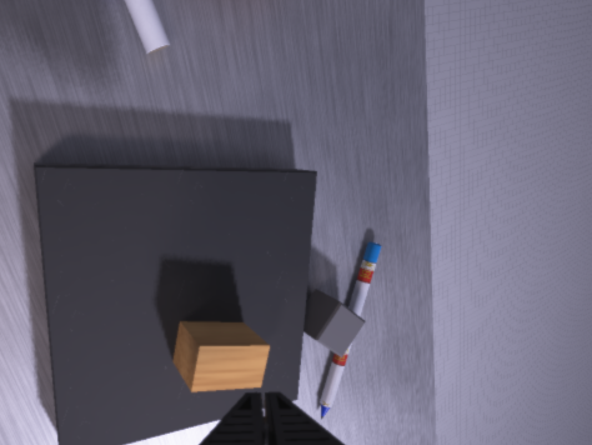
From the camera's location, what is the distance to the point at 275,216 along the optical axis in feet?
0.66

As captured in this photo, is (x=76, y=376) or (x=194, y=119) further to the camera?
(x=194, y=119)

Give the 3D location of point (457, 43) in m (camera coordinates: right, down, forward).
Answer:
(0.555, -0.625, 1.609)

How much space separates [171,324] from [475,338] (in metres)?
2.13

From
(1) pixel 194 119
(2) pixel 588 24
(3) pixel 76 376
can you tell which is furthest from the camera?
(2) pixel 588 24

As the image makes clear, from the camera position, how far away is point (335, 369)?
260 millimetres

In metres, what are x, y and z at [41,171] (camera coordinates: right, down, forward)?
(-0.093, -0.019, 0.141)

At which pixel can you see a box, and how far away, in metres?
(159,278), 0.172 metres

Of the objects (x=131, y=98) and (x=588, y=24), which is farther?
(x=588, y=24)

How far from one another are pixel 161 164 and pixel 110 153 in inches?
0.90

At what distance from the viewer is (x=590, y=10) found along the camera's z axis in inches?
78.48

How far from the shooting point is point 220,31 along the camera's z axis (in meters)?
0.19

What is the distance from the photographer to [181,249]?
0.577 ft

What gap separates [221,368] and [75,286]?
0.225 feet

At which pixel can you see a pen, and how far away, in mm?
[356, 306], 259 mm

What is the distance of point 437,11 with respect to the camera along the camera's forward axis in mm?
1530

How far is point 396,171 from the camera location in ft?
0.87

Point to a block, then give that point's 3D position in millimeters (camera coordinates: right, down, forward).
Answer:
[220, 355], at (-32, 56, 165)

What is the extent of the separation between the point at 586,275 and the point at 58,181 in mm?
2895

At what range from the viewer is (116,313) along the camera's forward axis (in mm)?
164
